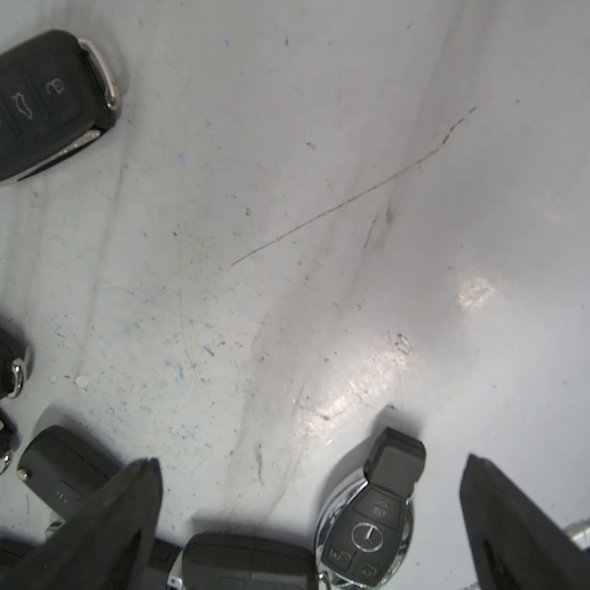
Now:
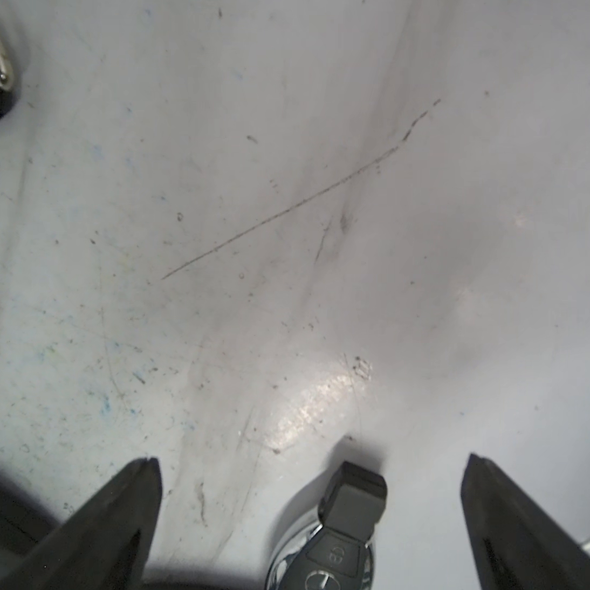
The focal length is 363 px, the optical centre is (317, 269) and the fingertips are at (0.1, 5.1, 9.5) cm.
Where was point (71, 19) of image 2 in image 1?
[165, 50]
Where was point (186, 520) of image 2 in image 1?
[245, 478]
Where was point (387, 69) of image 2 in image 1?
[429, 82]
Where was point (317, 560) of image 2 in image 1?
[363, 513]
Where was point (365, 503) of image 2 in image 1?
[406, 463]
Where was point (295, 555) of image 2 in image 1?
[342, 508]
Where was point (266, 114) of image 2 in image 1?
[323, 124]
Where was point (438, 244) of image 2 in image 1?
[473, 233]
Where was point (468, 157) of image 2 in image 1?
[500, 157]
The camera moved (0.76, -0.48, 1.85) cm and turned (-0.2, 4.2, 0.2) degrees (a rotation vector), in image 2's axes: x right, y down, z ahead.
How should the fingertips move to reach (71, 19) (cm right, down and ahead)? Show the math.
Match in image 1: (165, 50)
Lens distortion: small
Corrected for the turn = (165, 50) rotated by (0.2, -4.2, -0.2) degrees = (131, 41)
Parallax in x = 131 − 71 = 60 px
Pixels from centre = 131 − 317 = -186 px
Depth = (focal length × move right − pixels from centre × move ahead) ÷ parallax = (363 × 0.76 − (-186) × 1.85) ÷ 60 = (275.88 − (-344.1)) ÷ 60 = 619.98 ÷ 60 = 10.3 cm
Right of the camera ≈ -7.0 cm
Down from the camera ≈ -6.6 cm
From the fingertips = (right, down, depth) − fingertips = (-7.0, -6.6, 10.3) − (0.1, 5.1, 9.5) = (-7.1, -11.7, 0.8) cm
Between the fingers? no
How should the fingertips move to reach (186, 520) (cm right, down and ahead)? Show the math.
Match in image 1: (245, 478)
Lens distortion: small
Corrected for the turn = (245, 478) rotated by (0.2, -4.2, -0.2) degrees = (218, 480)
Parallax in y = 480 − 520 = -40 px
Pixels from centre = 480 − 269 = 211 px
Depth = (focal length × move down − pixels from centre × move ahead) ÷ parallax = (363 × (-0.48) − 211 × 1.85) ÷ (-40) = (-174.24 − 390.35) ÷ (-40) = -564.59 ÷ (-40) = 14.1 cm
Right of the camera ≈ -5.1 cm
Down from the camera ≈ 9.1 cm
From the fingertips = (right, down, depth) − fingertips = (-5.1, 9.1, 14.1) − (0.1, 5.1, 9.5) = (-5.2, 4.0, 4.6) cm
Between the fingers? no
